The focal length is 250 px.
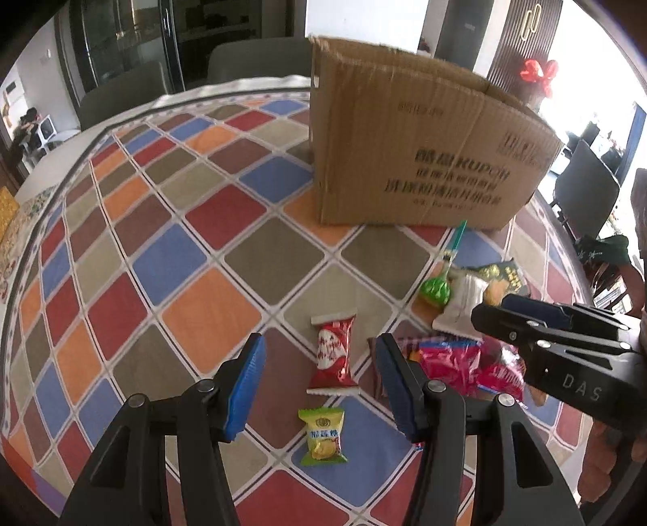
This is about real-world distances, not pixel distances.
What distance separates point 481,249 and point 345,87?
0.724 ft

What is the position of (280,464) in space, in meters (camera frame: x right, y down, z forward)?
(-0.028, 0.131, 0.134)

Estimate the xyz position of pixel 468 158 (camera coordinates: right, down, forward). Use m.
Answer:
(0.118, -0.092, 0.156)

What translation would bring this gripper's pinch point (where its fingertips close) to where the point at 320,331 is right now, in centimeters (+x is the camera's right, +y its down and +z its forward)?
(0.0, 0.4, 3.7)

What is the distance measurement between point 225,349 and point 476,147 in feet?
0.810

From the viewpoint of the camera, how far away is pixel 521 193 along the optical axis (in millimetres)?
183

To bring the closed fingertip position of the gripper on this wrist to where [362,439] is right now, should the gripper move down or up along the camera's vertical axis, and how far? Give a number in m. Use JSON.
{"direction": "down", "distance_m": 0.081}

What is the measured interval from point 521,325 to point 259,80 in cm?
65.0

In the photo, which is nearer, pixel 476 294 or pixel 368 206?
pixel 476 294

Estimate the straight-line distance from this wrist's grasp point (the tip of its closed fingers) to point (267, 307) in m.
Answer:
0.073

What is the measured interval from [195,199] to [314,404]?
9.26 inches

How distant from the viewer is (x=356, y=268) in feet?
0.696

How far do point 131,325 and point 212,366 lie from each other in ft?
0.297

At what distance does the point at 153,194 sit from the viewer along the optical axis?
0.805ft

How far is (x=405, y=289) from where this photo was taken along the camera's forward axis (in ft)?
0.673

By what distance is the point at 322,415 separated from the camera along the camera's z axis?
148 mm

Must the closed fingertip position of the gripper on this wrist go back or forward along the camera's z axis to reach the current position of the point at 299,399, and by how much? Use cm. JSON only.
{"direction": "forward", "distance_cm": 2.8}

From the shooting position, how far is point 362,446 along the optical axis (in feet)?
0.471

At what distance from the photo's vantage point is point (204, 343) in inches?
6.76

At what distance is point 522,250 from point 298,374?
1.002ft

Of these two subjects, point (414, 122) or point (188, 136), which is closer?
point (414, 122)

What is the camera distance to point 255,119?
0.337 m

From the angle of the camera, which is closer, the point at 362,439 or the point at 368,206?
the point at 362,439

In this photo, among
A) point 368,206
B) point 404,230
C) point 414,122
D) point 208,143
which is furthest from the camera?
point 208,143

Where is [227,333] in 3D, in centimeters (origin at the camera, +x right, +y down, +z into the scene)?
(-7.1, 4.5, 17.7)

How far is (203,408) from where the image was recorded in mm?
63

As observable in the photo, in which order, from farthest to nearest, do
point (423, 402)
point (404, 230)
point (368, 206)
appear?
1. point (404, 230)
2. point (368, 206)
3. point (423, 402)
